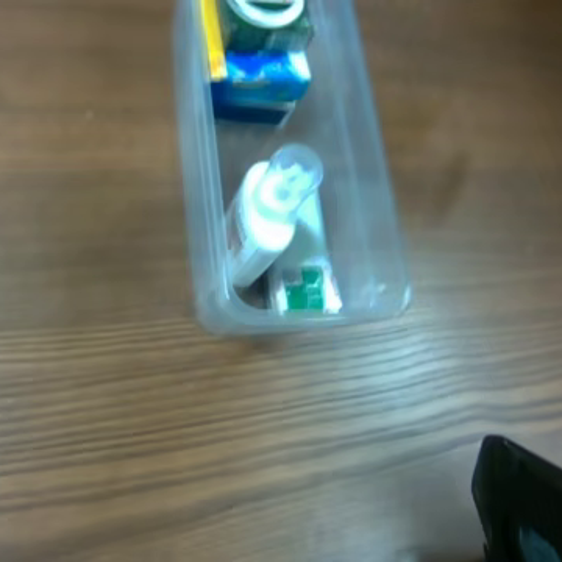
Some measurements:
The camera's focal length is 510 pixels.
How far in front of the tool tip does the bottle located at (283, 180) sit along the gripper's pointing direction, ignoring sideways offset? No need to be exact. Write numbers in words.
two hundred eleven millimetres
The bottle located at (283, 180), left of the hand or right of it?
right
